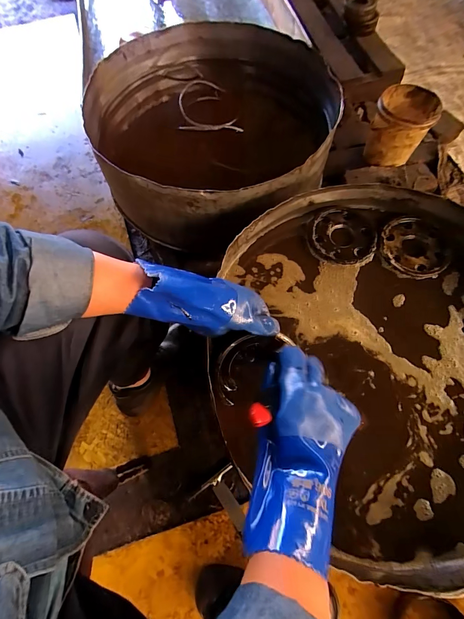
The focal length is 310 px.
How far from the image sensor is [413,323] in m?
0.501

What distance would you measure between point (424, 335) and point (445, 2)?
1358mm

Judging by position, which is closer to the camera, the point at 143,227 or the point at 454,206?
the point at 454,206

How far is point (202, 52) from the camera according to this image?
779 millimetres

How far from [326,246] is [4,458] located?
0.515 m

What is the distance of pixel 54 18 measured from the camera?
55.10 inches

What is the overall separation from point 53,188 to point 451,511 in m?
1.233

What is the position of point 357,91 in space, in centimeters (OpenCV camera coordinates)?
(38.9, -67.8, 97.0)

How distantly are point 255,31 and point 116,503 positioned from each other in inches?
42.90

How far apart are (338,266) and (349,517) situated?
37.2 centimetres

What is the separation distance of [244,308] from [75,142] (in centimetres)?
104.7

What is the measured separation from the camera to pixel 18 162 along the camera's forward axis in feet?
3.453

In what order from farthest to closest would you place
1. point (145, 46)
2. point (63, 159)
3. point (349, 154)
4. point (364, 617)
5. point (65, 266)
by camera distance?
1. point (63, 159)
2. point (349, 154)
3. point (145, 46)
4. point (364, 617)
5. point (65, 266)

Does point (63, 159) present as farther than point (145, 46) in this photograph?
Yes

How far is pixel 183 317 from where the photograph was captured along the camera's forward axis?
1.236 ft

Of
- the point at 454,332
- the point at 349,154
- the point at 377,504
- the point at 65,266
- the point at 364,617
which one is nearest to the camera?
the point at 65,266

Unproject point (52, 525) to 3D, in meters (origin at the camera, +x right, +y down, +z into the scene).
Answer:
(-0.141, 0.169, 0.244)

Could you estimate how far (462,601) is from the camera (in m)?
0.570

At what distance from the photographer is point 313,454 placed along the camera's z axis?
29.9 cm

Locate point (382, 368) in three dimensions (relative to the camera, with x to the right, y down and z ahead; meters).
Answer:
(0.231, 0.090, 0.479)

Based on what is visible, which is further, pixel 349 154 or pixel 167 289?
pixel 349 154

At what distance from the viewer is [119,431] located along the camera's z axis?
0.719 m

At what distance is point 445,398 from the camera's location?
457 millimetres
